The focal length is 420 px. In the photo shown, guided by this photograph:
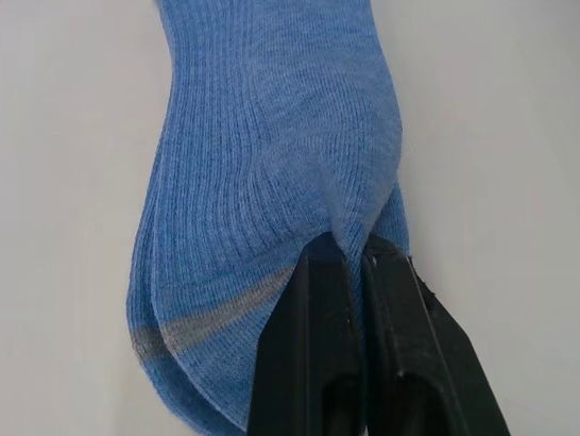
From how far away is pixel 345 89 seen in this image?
0.119 meters

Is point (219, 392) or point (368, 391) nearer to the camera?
point (368, 391)

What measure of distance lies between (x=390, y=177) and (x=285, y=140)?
0.031m

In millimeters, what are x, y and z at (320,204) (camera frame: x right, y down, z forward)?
(7, -3, 99)

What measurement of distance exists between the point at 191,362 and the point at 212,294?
0.016 meters

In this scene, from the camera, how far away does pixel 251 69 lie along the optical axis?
0.137 metres

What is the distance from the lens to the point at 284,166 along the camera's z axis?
0.111 meters

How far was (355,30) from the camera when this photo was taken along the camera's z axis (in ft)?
0.454

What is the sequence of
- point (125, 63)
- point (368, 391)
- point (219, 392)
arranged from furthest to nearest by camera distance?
point (125, 63) → point (219, 392) → point (368, 391)

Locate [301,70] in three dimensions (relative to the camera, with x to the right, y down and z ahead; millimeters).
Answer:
(3, -45, 129)

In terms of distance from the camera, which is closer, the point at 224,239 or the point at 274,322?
the point at 274,322

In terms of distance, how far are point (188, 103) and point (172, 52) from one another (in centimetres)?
3.1

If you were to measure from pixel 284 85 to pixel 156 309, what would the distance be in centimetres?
7.3

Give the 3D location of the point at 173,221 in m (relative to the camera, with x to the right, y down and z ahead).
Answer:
(-0.031, 0.001, 0.115)

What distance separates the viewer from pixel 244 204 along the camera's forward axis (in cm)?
11.1

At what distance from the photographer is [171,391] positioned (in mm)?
100

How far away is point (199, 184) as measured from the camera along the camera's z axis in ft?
0.392

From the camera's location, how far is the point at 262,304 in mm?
99

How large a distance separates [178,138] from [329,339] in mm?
90

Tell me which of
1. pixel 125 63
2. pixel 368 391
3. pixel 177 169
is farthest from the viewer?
pixel 125 63

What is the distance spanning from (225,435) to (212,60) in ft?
0.381

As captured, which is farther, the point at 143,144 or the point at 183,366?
the point at 143,144

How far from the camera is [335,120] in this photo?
112 mm
